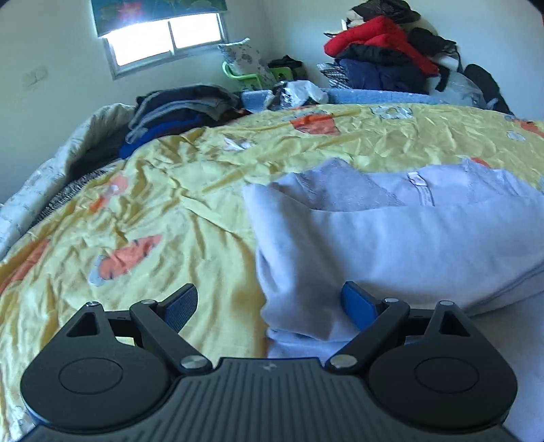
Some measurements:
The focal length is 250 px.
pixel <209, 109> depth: 51.2 centimetres
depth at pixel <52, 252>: 27.6 centimetres
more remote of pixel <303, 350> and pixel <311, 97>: Pixel <311, 97>
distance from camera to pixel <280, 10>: 181.8 centimetres
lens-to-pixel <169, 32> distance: 146.3 centimetres
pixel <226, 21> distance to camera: 173.5 centimetres
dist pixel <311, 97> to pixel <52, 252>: 67.7 centimetres
